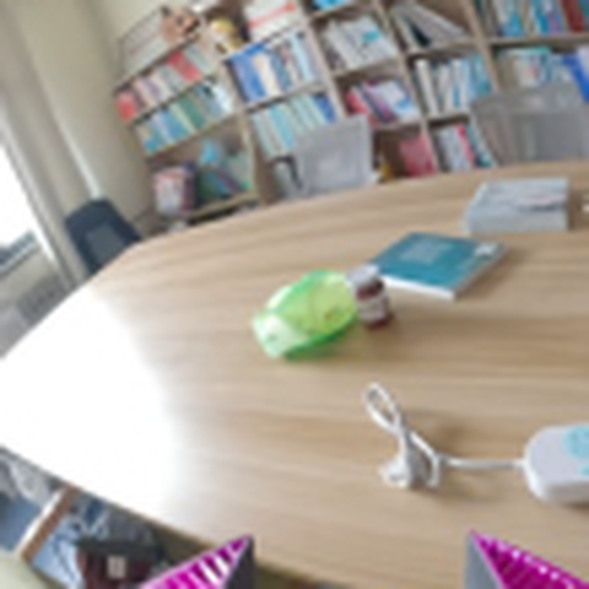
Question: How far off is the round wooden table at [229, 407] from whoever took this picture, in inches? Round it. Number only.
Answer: 29

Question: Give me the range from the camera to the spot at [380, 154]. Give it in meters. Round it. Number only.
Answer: 2.42

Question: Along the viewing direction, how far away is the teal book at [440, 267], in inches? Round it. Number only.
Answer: 32

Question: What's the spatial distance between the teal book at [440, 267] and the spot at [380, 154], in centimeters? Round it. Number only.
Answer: 176

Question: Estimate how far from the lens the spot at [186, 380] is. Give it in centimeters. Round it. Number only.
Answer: 87

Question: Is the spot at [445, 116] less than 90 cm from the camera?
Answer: no

